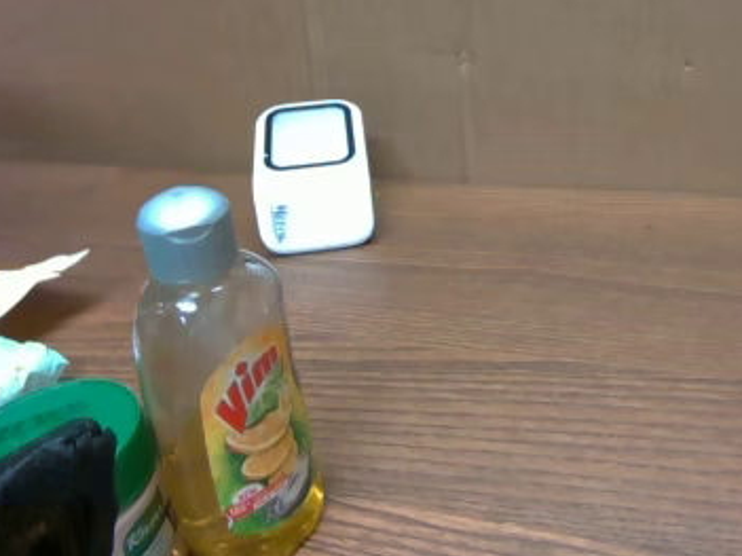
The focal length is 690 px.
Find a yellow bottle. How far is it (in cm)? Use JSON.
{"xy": [220, 392], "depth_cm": 24.8}
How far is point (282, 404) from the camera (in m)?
0.27
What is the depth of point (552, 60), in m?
0.59
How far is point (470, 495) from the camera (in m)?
0.32
